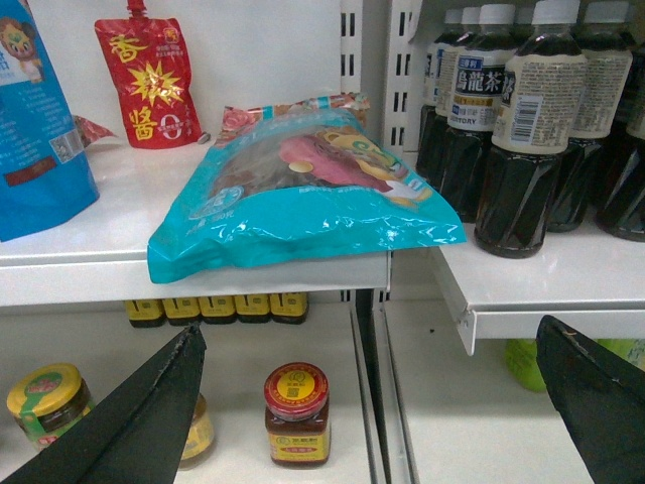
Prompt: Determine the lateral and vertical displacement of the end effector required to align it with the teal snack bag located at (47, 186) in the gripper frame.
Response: You'd move 0.234 metres to the left and 0.050 metres down.

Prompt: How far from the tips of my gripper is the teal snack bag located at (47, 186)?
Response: My estimate: 0.333 metres.

